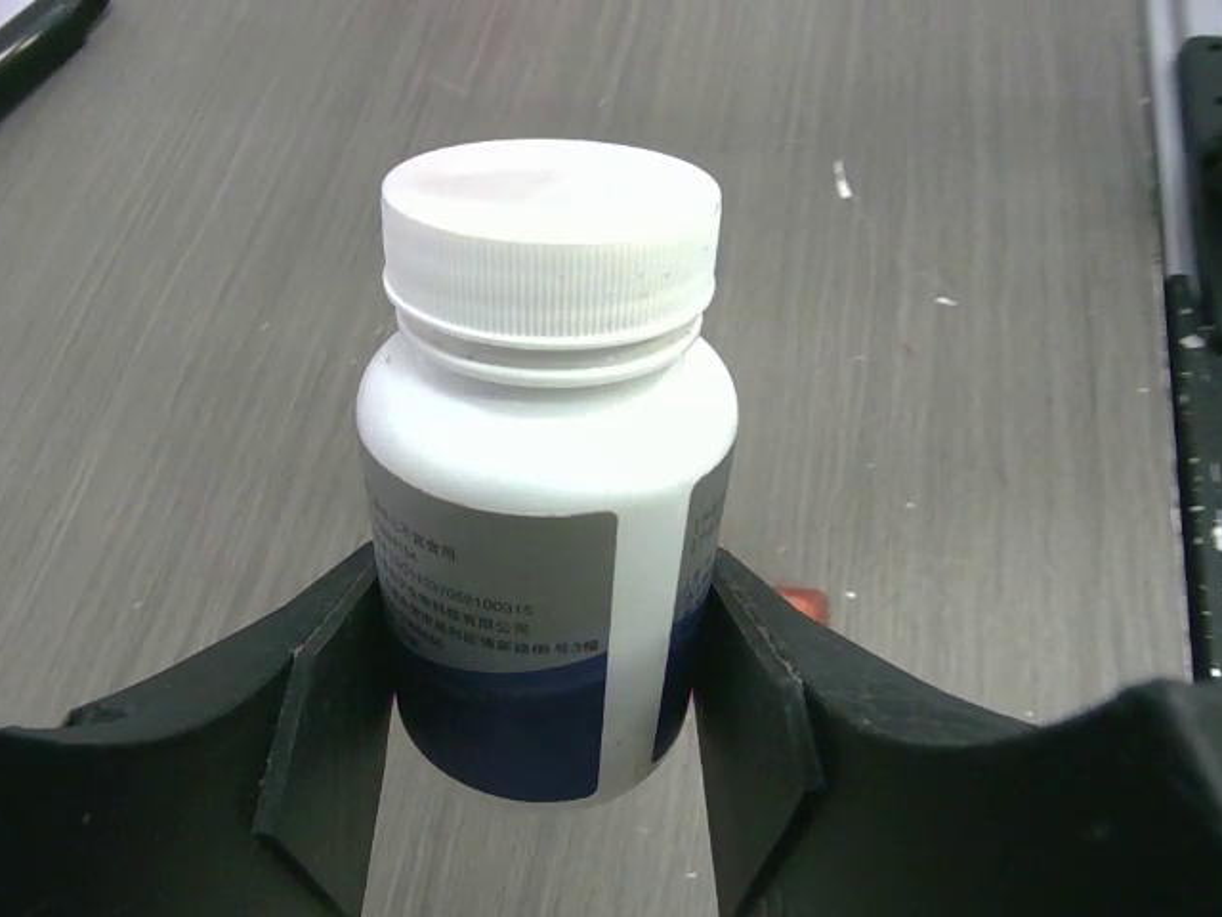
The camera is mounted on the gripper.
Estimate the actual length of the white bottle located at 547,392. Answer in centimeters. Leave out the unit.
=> 9.4
